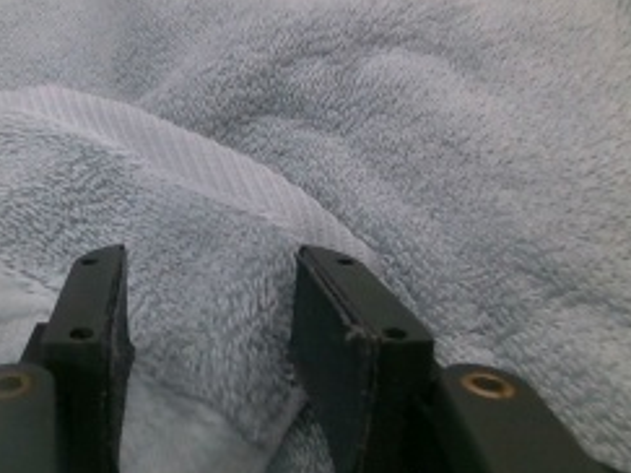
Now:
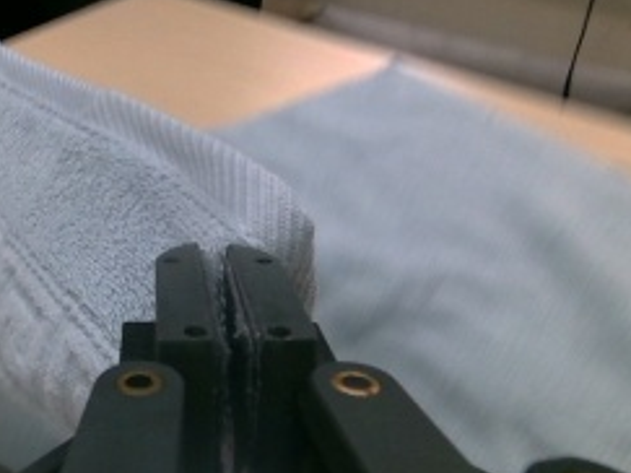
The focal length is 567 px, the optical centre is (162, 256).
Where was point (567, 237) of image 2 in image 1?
out of view
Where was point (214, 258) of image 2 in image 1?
moved
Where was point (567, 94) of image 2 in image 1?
out of view
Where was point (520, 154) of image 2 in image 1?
out of view
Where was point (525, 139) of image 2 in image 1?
out of view
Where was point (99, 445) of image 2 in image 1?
on the gripper
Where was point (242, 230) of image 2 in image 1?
moved
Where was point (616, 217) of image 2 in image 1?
out of view
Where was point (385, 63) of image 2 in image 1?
out of view
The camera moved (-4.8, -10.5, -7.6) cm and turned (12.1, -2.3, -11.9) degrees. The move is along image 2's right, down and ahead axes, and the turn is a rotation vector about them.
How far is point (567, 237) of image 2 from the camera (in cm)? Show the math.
Same point in image 1: out of view, so can't triangulate
Estimated depth ≈ 34.3 cm
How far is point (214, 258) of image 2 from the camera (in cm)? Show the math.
Same point in image 1: it moved, so can't triangulate
Estimated depth ≈ 13.4 cm
